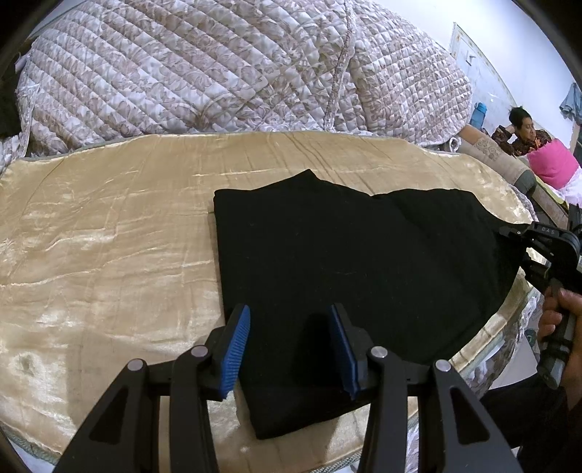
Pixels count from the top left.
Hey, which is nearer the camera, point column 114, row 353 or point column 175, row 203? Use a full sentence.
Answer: In this photo, of point column 114, row 353 and point column 175, row 203, the one closer to the camera is point column 114, row 353.
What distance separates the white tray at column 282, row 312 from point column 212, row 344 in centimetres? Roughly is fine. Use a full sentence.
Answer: There isn't a white tray in this view.
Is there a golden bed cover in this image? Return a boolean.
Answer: True
